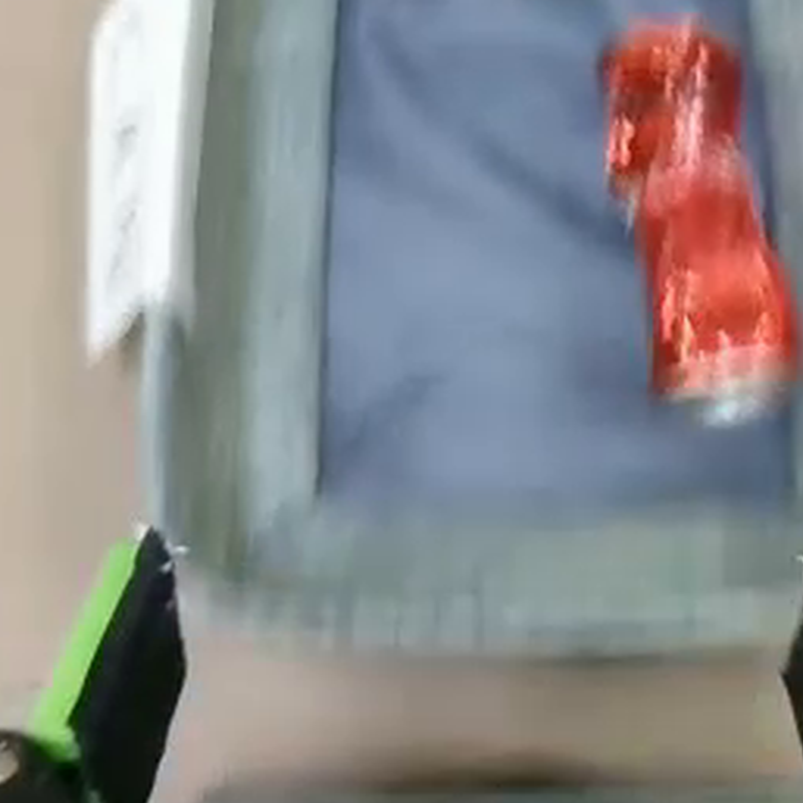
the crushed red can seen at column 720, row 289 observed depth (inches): 13.3
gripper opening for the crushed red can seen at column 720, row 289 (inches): 1.6
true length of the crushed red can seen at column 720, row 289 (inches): 5.3
